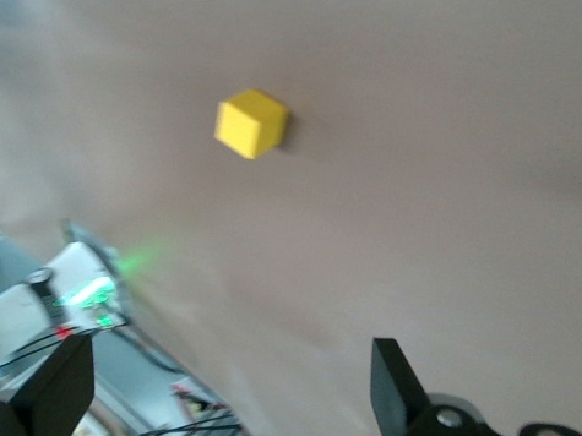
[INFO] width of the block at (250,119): 7.5 centimetres
